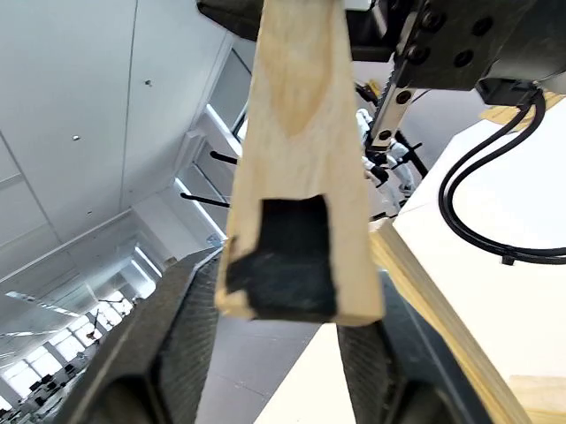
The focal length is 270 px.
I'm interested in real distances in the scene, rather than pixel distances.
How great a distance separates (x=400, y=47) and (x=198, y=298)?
126mm

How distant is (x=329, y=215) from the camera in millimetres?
61

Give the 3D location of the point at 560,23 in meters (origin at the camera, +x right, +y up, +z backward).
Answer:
(0.119, 0.089, -0.110)

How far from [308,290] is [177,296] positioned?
2.9cm

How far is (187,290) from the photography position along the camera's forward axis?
6.2 cm

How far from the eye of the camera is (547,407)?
0.705 feet

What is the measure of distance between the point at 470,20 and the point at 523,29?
0.030m

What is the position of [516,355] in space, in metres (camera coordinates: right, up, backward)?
(0.243, -0.130, -0.279)

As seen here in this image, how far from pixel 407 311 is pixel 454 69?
0.113 metres

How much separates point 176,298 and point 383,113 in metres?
0.139

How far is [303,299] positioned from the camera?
0.060 metres

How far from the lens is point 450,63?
113mm

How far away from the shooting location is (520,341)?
28.7cm

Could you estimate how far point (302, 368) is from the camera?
0.496 m

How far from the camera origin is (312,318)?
0.066 m

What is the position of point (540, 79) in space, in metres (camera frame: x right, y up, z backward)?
(0.130, 0.077, -0.133)

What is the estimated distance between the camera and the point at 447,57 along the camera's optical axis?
4.38 inches
